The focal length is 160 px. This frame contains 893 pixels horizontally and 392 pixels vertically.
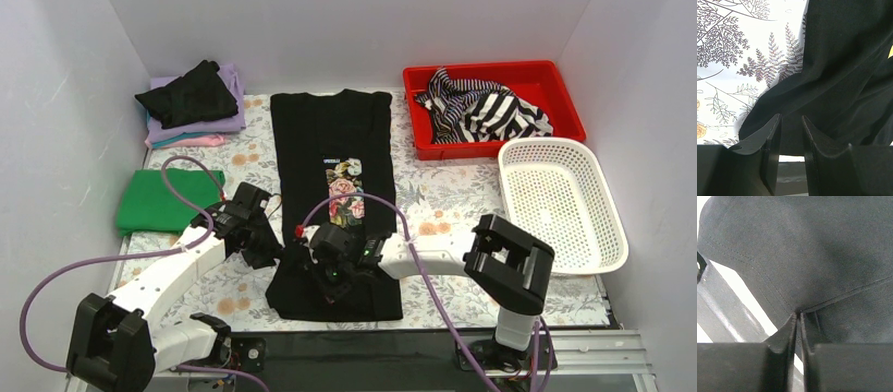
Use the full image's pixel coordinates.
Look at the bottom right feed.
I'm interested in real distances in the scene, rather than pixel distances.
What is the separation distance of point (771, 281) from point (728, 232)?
0.061 m

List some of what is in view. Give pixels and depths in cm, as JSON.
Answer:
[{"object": "black cloth", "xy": [832, 245], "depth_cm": 11.7}]

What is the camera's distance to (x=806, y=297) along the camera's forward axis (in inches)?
5.61

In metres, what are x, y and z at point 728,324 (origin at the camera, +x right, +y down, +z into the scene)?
(-0.090, 0.042, 0.221)

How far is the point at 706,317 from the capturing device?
242 millimetres

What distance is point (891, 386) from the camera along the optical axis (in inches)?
1.12

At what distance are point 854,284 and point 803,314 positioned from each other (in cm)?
4.9

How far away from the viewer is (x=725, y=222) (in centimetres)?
14.8

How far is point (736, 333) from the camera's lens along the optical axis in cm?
22.1

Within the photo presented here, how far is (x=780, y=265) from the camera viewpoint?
144 mm

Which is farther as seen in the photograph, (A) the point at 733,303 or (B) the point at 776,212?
(A) the point at 733,303

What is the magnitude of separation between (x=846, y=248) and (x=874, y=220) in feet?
0.078

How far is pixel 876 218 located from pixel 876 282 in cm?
4.2

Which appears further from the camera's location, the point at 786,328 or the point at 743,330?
the point at 743,330

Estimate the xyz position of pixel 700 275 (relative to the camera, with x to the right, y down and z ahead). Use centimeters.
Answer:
(-12.1, -2.4, 20.8)

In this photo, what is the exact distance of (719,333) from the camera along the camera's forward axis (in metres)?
0.242

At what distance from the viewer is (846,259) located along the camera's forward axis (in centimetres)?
11.6
